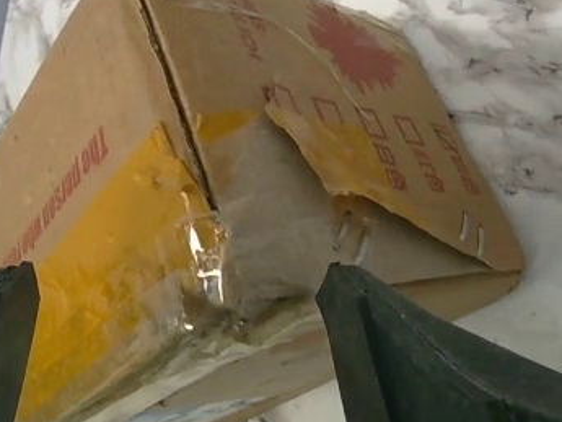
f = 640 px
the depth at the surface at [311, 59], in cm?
20.7 centimetres
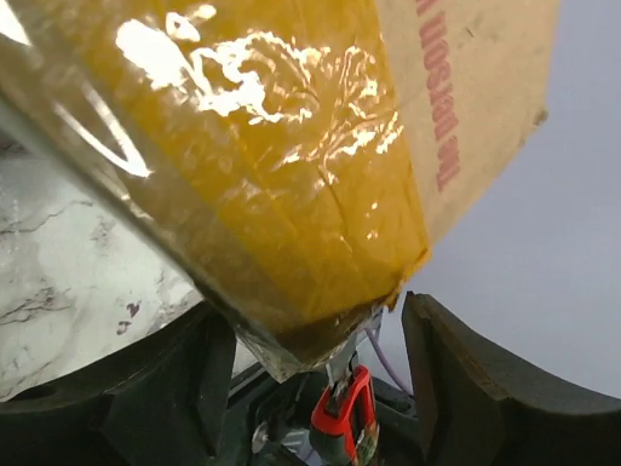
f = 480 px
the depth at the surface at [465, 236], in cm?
72.1 centimetres
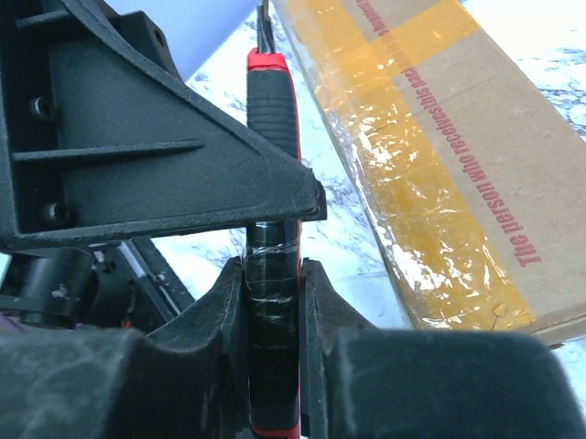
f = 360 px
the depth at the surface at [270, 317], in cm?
10.8 centimetres
